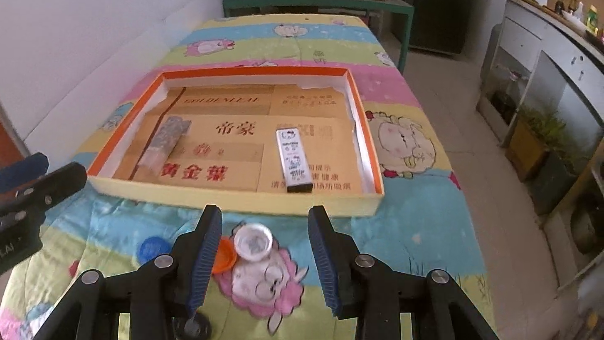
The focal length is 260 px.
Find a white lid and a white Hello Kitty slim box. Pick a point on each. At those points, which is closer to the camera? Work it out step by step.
White lid: pixel (252, 242), depth: about 20.4 cm
White Hello Kitty slim box: pixel (293, 160), depth: about 25.2 cm
Comparison: 20.4 < 25.2
Closer to the camera: white lid
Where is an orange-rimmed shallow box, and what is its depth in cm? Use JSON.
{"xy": [371, 152], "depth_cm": 23.6}
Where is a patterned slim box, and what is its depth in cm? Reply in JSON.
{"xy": [165, 141], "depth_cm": 27.8}
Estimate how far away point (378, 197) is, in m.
0.19
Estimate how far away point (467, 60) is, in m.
1.67
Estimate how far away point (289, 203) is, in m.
0.21
